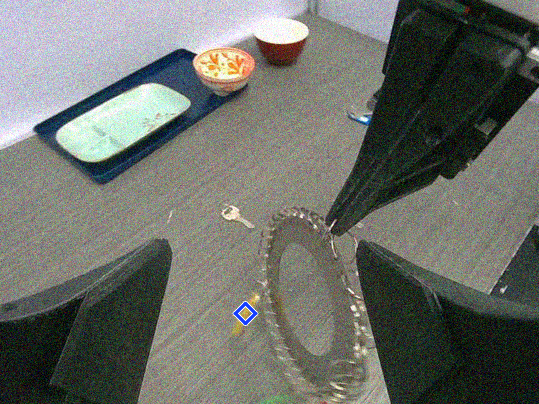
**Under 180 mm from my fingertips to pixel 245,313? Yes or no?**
No

